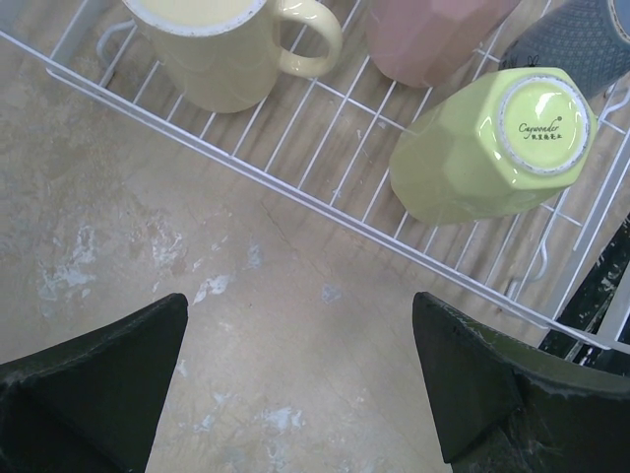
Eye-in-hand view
[request] Looking at this photo, which side of the lime green cup holds the cream-yellow mug, right or left?
[reply] Left
[request] To slide the lime green cup away from the cream-yellow mug, which way do I push it, left or right, from the camera's view?
[reply] Right
